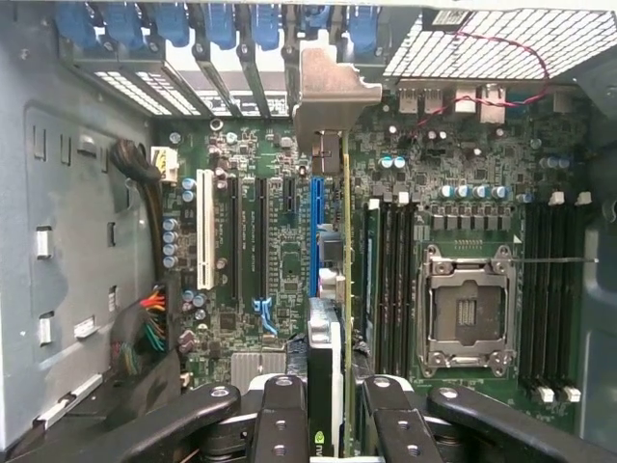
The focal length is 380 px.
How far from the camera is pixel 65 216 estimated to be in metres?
0.179

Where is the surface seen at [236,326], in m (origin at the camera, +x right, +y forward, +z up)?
(-0.054, 0.288, -0.069)

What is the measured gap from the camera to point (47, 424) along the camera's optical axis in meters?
0.162

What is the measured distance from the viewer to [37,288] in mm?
160

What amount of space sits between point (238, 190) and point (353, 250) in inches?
3.80

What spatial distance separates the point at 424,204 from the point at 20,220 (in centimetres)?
24.5

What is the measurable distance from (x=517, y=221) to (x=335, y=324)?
22.0 centimetres

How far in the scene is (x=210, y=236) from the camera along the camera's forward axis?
27.3 cm

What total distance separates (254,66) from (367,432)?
161 millimetres

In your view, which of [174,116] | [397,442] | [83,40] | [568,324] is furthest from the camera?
[568,324]

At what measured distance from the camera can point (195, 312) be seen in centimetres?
28.6

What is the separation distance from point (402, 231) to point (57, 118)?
0.224 m

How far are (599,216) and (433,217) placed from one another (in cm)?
12.3

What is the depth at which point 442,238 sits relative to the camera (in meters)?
0.287

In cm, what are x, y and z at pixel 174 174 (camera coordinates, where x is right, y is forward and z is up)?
(-9.6, 27.1, 4.4)

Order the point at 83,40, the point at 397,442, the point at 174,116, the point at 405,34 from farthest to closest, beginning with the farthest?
1. the point at 174,116
2. the point at 405,34
3. the point at 83,40
4. the point at 397,442

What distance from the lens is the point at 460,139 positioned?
0.283 meters

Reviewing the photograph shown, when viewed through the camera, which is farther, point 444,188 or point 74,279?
point 444,188

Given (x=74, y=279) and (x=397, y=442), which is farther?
(x=74, y=279)

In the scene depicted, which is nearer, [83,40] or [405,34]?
[83,40]

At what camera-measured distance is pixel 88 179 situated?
0.651 feet

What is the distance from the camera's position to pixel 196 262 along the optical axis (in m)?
0.284

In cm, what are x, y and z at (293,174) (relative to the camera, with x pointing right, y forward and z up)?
(-1.1, 28.3, 4.6)
